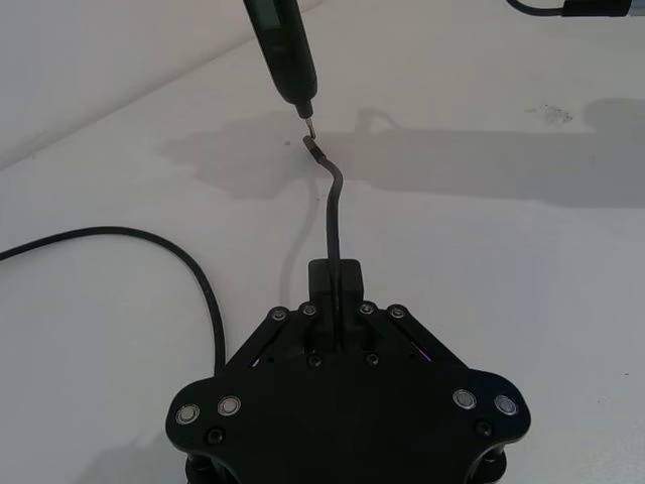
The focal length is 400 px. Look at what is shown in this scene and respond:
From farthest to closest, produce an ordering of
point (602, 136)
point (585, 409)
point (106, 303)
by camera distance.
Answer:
point (602, 136) > point (106, 303) > point (585, 409)

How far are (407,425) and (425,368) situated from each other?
0.020 meters

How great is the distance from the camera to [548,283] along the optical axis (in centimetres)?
19.4

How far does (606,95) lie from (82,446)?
0.412m

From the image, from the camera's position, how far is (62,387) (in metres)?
0.177

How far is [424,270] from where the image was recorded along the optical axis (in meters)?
0.202

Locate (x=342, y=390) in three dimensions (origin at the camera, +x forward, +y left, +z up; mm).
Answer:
(100, -5, -37)

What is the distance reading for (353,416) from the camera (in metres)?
0.093

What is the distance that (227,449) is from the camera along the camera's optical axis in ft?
0.287

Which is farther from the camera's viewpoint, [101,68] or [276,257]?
[101,68]

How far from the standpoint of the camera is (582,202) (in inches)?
9.13

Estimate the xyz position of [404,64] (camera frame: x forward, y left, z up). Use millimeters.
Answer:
(354, -75, 161)

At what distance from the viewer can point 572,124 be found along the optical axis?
287 millimetres

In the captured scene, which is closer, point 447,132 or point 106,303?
point 106,303

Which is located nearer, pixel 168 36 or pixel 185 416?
pixel 185 416

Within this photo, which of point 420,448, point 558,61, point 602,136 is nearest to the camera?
point 420,448

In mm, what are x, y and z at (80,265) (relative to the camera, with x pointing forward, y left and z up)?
(220, 135, -12)

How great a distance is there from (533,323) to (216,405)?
14.8 cm

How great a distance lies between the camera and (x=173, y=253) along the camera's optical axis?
22.0 cm

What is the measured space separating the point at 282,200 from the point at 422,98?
15.5cm

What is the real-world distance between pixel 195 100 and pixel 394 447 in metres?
0.315

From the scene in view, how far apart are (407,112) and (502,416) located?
0.822 feet

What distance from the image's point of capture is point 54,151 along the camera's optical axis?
293mm
